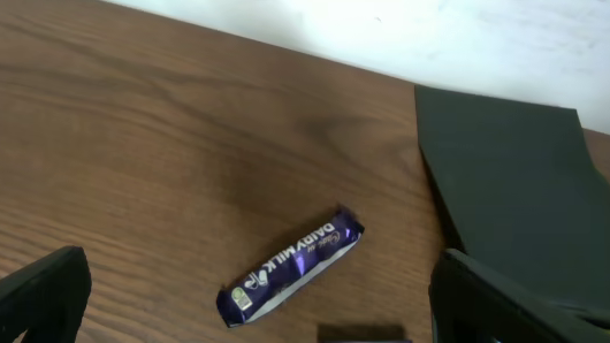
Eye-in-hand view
- At what distance from the camera does the blue stick wrapper appear, in millimeters? Write numbers in words.
- three hundred four millimetres
- The blue stick wrapper — how wide is it in reality, in millimeters? Write numbers in words.
- thirty-seven millimetres
- How long is the blue stick wrapper, as best you can tell, in millimeters? Write numbers in words.
- one hundred forty-five millimetres
